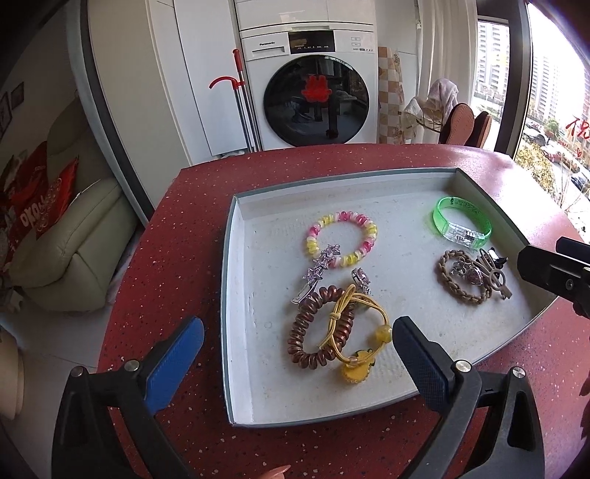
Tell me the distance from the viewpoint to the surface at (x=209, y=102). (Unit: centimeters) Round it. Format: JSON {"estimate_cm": 83}
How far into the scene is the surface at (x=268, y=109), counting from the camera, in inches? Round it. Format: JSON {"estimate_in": 35}
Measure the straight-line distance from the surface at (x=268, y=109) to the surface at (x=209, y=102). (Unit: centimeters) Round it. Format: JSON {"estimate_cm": 28}
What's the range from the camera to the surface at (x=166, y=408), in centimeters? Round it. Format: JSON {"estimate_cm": 13}
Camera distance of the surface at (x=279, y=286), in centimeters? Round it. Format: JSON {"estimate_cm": 19}
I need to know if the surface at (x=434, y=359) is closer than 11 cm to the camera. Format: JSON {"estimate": true}
